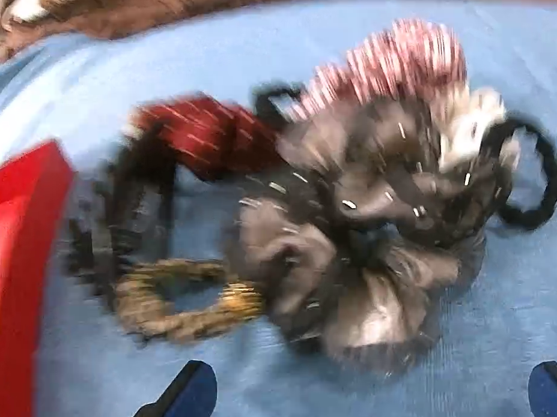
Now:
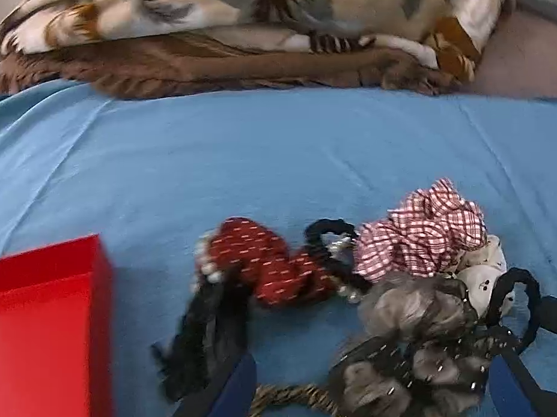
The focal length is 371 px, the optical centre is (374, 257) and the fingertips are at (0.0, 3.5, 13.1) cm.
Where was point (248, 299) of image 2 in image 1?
[176, 168]
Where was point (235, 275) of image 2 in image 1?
[157, 133]
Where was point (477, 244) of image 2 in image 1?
[448, 72]
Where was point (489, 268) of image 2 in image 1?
[480, 115]
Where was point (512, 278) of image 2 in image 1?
[511, 125]
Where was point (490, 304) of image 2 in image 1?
[479, 153]
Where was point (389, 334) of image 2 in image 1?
[309, 164]
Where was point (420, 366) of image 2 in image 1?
[341, 192]
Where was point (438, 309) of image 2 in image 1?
[375, 120]
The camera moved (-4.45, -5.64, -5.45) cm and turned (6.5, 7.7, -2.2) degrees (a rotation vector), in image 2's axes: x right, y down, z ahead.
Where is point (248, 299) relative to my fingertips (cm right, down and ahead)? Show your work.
Same point in image 1: (176, 168)
Lens distortion: too large to triangulate
Estimated depth: about 19.6 cm
Right of the camera: about -7.0 cm
Down from the camera: about 2.3 cm
Offset = (right, down, depth) - fingertips = (-7.0, 2.3, 19.6) - (0.0, 3.5, 13.1) = (-7.0, -1.2, 6.5) cm
Between the fingers? no
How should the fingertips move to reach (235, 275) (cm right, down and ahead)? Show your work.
Same point in image 1: (157, 133)
Lens distortion: too large to triangulate
Estimated depth: about 19.0 cm
Right of the camera: about -7.5 cm
Down from the camera: about 1.0 cm
Offset = (right, down, depth) - fingertips = (-7.5, 1.0, 19.0) - (0.0, 3.5, 13.1) = (-7.5, -2.5, 5.9) cm
Between the fingers? no
